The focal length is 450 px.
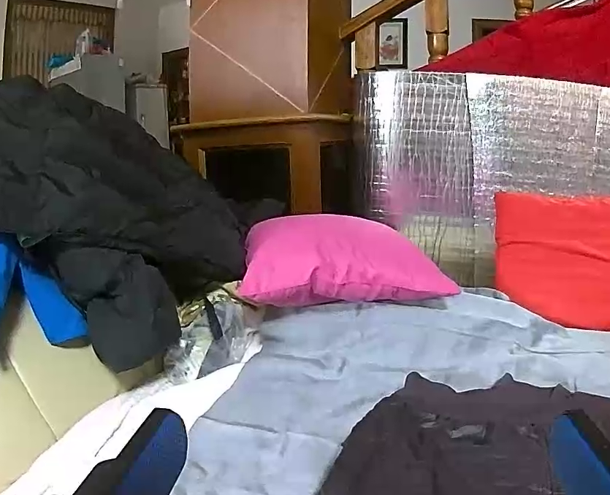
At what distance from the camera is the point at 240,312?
0.894m

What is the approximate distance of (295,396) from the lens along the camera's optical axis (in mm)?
701

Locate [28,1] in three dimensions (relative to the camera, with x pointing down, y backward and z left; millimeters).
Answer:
(-2397, -3253, 2746)

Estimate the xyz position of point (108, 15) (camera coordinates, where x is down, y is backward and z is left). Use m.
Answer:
(-2.602, -4.216, 2.263)

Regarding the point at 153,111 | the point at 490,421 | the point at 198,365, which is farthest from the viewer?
the point at 153,111

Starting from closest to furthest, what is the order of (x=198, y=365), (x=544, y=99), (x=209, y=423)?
(x=209, y=423)
(x=198, y=365)
(x=544, y=99)

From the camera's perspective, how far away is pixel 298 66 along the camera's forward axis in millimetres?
1072

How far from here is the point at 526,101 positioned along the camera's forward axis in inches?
40.93

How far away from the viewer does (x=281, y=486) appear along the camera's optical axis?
0.491 meters

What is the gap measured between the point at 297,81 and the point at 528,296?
770mm

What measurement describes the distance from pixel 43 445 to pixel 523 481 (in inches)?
25.54

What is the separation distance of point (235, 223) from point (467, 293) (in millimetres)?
503

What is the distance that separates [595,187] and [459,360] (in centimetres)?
67.9

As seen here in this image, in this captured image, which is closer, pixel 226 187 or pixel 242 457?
pixel 242 457

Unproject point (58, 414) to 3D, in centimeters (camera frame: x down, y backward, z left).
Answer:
(24.5, -58.9, 39.2)

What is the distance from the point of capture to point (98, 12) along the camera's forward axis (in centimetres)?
410.5

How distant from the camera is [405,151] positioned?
121.7 cm

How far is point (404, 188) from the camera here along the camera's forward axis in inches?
49.32

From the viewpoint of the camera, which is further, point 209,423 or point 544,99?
point 544,99

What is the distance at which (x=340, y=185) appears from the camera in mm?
1269

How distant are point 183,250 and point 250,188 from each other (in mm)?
482

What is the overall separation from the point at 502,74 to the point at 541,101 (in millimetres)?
126

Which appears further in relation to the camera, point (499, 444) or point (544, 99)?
point (544, 99)
